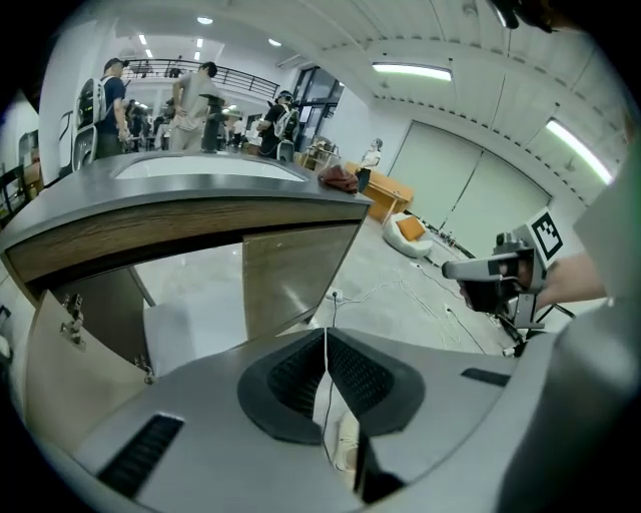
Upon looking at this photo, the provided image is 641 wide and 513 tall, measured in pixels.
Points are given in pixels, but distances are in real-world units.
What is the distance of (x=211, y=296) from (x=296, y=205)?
1.924 feet

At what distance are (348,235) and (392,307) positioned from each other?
1029mm

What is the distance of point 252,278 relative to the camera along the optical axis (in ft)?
0.993

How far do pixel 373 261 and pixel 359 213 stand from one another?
1400 mm

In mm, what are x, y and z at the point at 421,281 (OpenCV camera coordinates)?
(1264, 324, 1748)

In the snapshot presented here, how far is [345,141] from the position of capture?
3.573m

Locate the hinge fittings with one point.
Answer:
[71,324]

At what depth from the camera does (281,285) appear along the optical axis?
395 millimetres

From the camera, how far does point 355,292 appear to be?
1223 millimetres

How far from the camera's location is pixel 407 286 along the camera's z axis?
1555mm

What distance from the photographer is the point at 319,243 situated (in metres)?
0.396

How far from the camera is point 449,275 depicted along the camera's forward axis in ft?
0.584

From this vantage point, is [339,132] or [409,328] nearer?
[409,328]

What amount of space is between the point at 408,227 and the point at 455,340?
1.746m

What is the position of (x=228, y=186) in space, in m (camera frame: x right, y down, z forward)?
(-0.116, -0.086, 0.161)

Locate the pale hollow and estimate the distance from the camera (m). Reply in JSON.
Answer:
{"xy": [190, 311], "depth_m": 0.468}

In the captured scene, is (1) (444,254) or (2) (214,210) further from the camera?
(1) (444,254)

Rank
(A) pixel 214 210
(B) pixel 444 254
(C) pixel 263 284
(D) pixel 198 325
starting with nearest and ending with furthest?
(A) pixel 214 210 < (C) pixel 263 284 < (D) pixel 198 325 < (B) pixel 444 254

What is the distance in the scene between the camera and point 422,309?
51.64 inches
